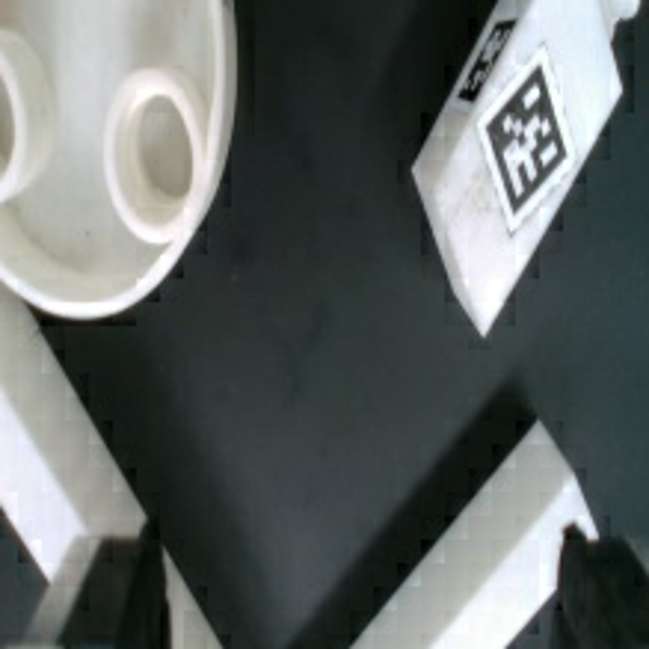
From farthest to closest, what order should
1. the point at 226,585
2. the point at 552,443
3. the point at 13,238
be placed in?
the point at 226,585 → the point at 552,443 → the point at 13,238

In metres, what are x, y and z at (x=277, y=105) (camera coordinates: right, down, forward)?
(-0.018, -0.048, 0.182)

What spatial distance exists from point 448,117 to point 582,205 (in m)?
0.066

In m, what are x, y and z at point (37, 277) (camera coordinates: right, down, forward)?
(-0.101, -0.009, 0.167)

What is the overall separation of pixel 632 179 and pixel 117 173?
198 millimetres

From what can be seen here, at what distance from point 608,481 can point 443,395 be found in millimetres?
82

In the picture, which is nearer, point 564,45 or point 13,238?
point 564,45

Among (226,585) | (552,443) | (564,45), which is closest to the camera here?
(564,45)

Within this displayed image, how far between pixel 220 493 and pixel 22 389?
0.079 metres

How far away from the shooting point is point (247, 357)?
0.198 m

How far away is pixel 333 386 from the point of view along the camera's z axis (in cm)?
20.2

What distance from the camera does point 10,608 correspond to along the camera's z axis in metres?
0.214

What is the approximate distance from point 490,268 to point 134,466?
0.502 feet

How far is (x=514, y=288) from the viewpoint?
19.7 cm

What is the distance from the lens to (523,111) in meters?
0.151

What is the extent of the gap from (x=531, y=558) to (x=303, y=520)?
0.095m

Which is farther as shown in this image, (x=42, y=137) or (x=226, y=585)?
(x=226, y=585)

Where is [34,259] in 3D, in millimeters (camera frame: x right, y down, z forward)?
(-105, -13, 171)

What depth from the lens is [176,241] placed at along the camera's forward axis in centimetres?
15.7

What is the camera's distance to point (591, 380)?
20.5 cm

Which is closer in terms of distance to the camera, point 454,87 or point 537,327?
point 454,87

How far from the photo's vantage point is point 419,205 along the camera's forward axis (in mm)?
190

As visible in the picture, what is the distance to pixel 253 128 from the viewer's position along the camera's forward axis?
183 millimetres
